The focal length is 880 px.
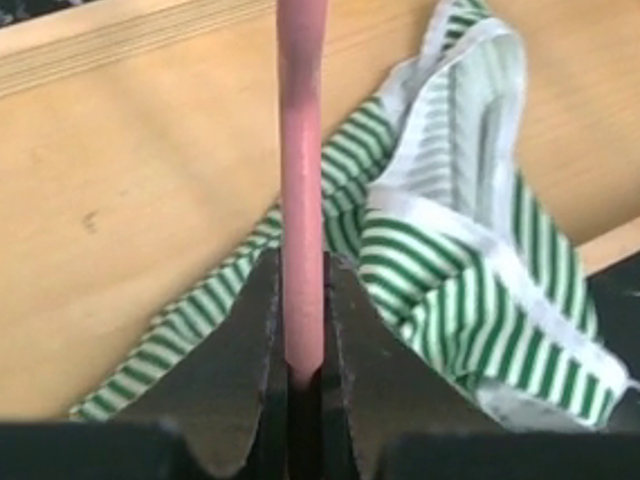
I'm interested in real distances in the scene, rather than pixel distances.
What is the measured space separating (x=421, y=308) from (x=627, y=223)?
0.507ft

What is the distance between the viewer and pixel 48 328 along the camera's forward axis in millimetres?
451

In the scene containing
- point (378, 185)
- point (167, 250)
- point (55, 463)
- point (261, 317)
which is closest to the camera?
point (55, 463)

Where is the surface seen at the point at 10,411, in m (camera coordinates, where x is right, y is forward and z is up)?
(-0.152, 0.438, -0.083)

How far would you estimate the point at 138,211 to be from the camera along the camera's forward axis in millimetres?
476

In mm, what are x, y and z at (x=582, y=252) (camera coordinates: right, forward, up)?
(142, 477, -6)

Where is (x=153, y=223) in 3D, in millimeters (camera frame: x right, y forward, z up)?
(-90, 476, 10)

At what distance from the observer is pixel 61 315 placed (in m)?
0.46

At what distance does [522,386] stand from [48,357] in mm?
232

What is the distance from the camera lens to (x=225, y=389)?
3.45 inches

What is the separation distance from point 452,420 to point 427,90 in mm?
442

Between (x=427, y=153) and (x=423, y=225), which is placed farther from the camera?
(x=427, y=153)

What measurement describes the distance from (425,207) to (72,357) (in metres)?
0.19

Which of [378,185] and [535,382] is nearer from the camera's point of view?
[535,382]

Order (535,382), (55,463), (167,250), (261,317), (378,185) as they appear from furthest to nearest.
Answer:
(167,250) → (378,185) → (535,382) → (261,317) → (55,463)

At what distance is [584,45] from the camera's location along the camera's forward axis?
1.864ft

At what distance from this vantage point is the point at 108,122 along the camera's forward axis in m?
0.48

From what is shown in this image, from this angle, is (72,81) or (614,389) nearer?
(614,389)

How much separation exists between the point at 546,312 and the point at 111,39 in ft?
0.88

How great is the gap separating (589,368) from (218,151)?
230 mm

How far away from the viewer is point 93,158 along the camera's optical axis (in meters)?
0.48

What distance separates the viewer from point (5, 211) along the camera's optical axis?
46.1 cm

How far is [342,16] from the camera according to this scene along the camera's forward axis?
533mm
